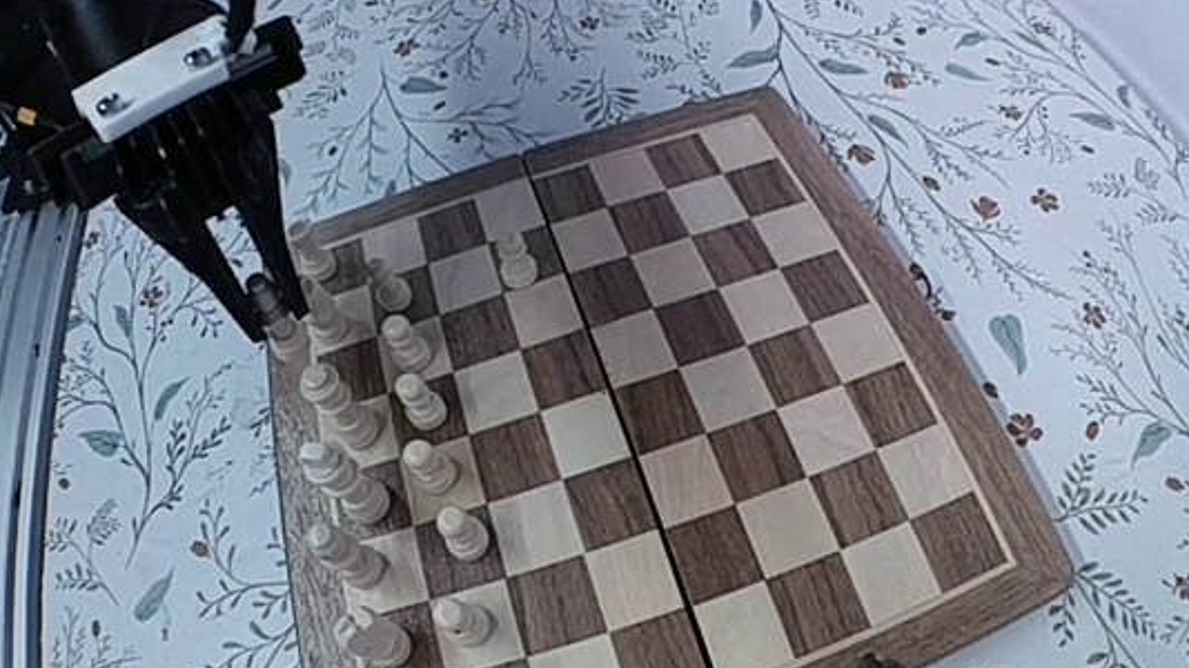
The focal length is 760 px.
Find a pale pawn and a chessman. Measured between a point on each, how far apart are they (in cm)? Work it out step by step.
Pale pawn: at (335, 548), depth ≈ 27.3 cm
Chessman: at (366, 633), depth ≈ 24.5 cm
Gap in the image plane ≈ 2.8 cm
Depth gap = 27.3 − 24.5 = 2.8 cm
Distance = √(gap in the image plane² + depth gap²) = √(2.8² + 2.8²) = 4.0 cm
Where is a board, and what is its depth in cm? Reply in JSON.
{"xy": [747, 477], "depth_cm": 26.9}
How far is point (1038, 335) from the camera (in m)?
0.299
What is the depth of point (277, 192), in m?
0.249
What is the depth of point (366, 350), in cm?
33.2
